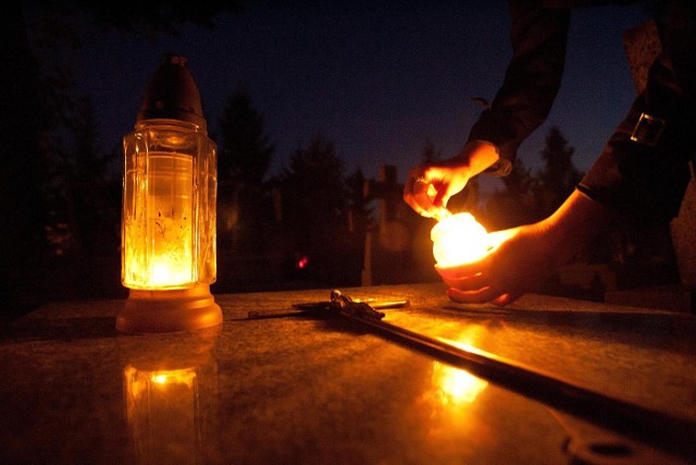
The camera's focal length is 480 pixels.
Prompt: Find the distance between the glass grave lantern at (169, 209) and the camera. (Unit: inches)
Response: It's about 21 in away.

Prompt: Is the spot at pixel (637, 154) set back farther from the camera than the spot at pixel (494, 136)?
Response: nope

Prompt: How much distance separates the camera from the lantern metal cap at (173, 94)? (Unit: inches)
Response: The depth is 20 in.

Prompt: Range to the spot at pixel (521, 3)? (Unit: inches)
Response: Roughly 27 in.

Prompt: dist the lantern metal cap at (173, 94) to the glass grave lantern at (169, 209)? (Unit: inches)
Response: approx 5 in

